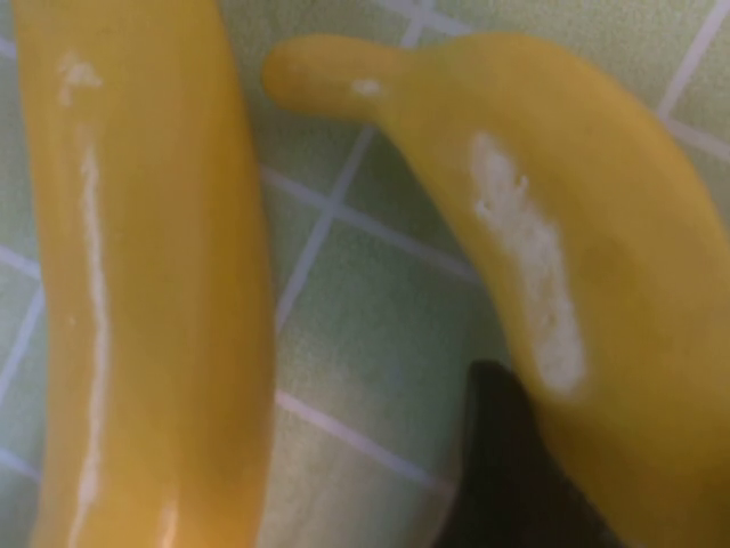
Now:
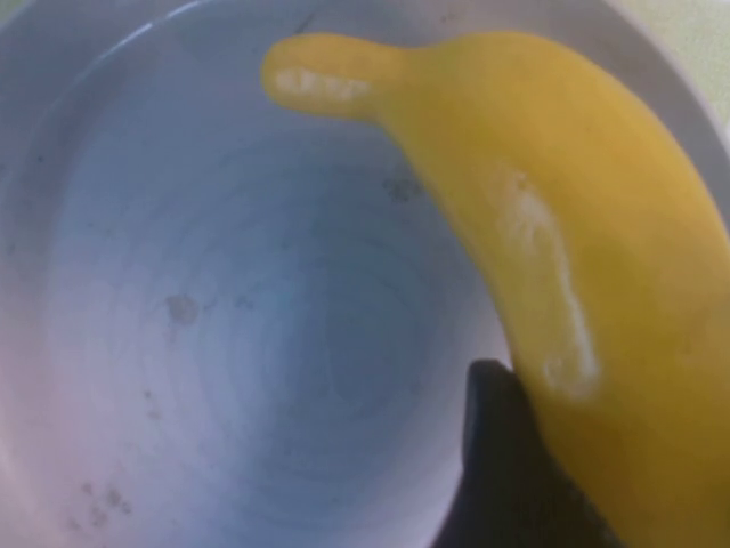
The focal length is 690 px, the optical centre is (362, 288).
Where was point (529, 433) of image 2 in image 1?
on the gripper
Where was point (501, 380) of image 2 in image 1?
on the gripper
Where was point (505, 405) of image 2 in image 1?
on the gripper
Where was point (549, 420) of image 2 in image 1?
on the gripper
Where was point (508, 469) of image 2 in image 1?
on the gripper
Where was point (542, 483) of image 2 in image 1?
on the gripper
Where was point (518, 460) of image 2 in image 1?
on the gripper
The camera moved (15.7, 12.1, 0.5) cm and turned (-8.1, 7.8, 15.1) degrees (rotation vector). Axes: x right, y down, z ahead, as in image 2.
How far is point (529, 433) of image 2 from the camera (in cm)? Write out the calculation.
In image 1: it moves with the camera, so can't triangulate
Estimated depth ≈ 9.1 cm
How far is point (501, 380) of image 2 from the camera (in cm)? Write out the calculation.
In image 1: it moves with the camera, so can't triangulate
Estimated depth ≈ 10.8 cm
